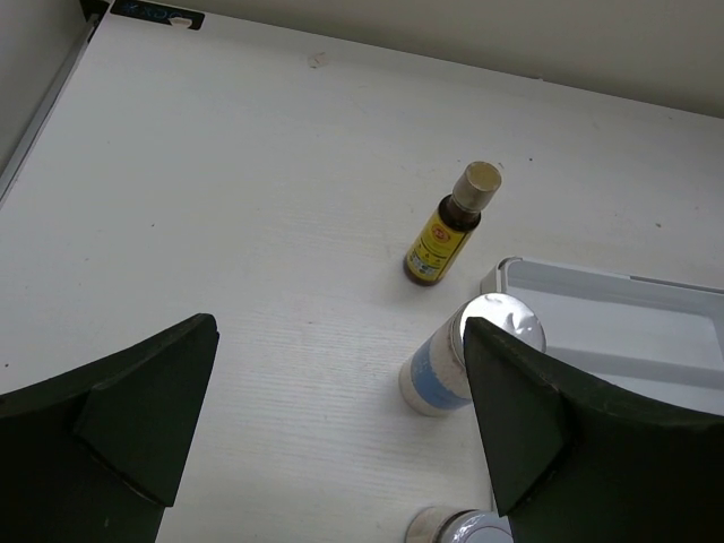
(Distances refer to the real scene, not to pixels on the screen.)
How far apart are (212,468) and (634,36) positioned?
0.698 meters

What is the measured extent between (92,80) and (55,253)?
22.2cm

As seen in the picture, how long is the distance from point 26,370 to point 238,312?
0.567ft

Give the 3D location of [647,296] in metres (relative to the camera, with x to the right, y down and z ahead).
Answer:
(0.310, 0.022, 0.464)

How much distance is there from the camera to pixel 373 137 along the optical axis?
1.717 ft

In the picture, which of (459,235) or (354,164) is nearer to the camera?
(459,235)

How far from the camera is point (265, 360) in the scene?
390 millimetres

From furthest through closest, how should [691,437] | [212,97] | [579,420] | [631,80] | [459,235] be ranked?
1. [631,80]
2. [212,97]
3. [459,235]
4. [579,420]
5. [691,437]

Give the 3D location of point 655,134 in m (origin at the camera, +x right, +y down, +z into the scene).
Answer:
(0.418, -0.196, 0.608)

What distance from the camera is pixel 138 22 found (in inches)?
21.58

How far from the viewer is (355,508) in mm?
350

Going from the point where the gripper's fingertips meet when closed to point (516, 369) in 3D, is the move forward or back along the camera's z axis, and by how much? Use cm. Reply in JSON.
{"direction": "back", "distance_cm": 5.0}

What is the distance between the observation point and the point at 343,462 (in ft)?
1.193

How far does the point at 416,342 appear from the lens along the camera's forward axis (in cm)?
41.9

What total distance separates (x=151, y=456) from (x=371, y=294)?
33.7 centimetres

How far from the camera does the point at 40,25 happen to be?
515 mm

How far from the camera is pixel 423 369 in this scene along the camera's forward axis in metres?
0.335

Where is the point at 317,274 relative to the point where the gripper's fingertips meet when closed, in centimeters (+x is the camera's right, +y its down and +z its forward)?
(-3.0, -1.8, 28.5)

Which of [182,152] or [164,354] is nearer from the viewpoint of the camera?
[164,354]

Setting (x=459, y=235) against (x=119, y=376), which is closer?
(x=119, y=376)

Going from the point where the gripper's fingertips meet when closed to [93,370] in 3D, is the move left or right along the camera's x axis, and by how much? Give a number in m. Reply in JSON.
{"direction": "left", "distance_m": 0.051}

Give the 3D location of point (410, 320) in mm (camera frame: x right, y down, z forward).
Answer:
(54, 43, 428)

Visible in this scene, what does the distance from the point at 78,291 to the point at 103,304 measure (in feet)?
0.086

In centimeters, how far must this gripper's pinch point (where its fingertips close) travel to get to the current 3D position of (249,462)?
25.4

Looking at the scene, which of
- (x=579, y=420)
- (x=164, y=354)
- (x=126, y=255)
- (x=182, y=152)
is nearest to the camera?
(x=579, y=420)

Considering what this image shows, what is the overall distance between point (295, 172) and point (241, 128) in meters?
0.084

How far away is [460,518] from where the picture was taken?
0.274 m
